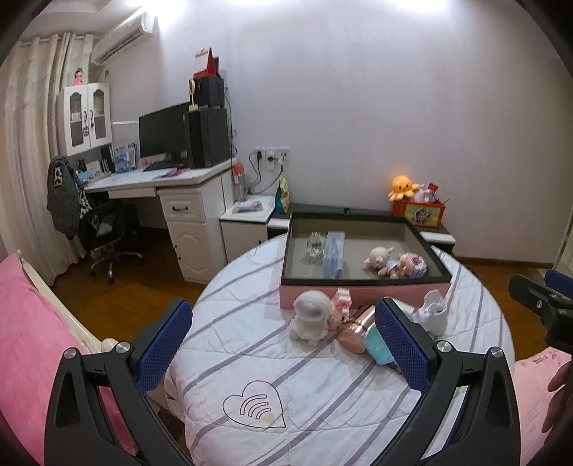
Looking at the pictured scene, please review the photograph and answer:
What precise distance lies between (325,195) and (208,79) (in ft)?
3.607

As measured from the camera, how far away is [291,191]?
1546 mm

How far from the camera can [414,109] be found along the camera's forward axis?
107.6 cm

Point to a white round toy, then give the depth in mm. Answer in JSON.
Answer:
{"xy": [311, 317], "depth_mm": 255}

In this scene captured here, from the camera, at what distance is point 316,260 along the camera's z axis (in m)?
0.427

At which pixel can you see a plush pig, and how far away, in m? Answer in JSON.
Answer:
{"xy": [378, 257], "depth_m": 0.372}

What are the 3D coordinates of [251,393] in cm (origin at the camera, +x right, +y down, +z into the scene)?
(-3.4, 17.7, 20.2)

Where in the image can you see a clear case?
[335, 253]

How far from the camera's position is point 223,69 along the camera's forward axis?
47.20 inches

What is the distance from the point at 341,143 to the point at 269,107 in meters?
0.536

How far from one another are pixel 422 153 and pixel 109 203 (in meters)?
2.302

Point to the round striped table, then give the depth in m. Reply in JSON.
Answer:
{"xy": [287, 376], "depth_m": 0.222}

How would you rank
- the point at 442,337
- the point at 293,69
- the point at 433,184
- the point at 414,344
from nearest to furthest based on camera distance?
the point at 414,344 → the point at 442,337 → the point at 293,69 → the point at 433,184

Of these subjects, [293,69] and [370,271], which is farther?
[293,69]

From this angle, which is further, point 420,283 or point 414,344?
point 420,283

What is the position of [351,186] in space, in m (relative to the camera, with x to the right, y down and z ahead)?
(0.478, -0.338, 1.434)

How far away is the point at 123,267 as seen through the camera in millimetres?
1547

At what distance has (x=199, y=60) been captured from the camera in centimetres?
98.3

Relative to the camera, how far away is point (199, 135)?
44.98 inches

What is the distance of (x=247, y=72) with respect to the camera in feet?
3.912

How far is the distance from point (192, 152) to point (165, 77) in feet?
2.972

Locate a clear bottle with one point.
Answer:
[315, 246]
